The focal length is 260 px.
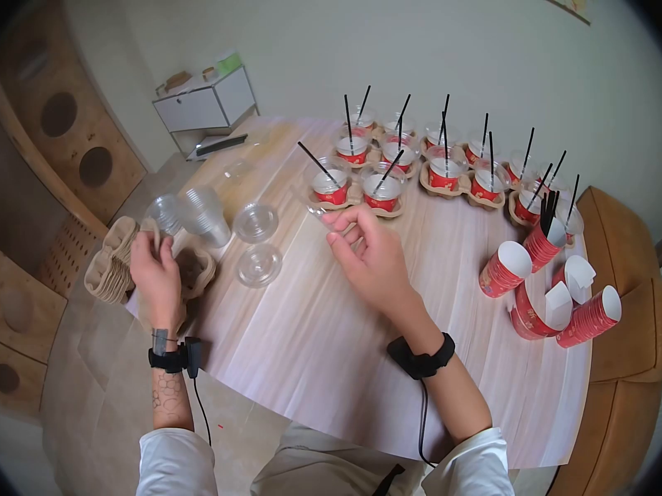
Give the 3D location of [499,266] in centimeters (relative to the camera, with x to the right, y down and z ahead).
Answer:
(28.3, 3.0, 36.0)

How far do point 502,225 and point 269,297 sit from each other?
54.8cm

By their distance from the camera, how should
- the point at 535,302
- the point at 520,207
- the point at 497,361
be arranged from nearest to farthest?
the point at 497,361 → the point at 535,302 → the point at 520,207

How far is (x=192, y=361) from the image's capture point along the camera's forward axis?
35.3 centimetres

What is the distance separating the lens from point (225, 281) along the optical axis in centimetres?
49.9

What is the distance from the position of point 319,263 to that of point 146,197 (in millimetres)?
2328

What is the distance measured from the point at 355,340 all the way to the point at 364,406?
4.58 inches

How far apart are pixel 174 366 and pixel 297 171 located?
1.745ft

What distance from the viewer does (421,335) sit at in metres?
0.278

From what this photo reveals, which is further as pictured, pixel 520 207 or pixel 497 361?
pixel 520 207

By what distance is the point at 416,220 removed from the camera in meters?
0.533

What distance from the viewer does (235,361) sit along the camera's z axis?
41.1 cm

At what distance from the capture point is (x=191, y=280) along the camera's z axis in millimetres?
505

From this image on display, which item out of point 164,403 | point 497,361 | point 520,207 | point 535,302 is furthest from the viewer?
point 520,207

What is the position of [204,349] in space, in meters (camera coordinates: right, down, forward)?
(-0.248, 0.200, 0.429)

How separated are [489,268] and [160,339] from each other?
1.812 feet

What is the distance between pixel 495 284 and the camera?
1.269 feet

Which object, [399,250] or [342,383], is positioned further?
[342,383]

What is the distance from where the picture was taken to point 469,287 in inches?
17.35

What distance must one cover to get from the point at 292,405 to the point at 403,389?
187 mm

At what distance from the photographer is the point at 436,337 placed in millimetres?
285

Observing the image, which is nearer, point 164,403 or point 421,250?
point 164,403

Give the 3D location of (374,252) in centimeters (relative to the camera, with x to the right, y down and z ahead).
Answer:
(4.8, 0.5, 27.7)
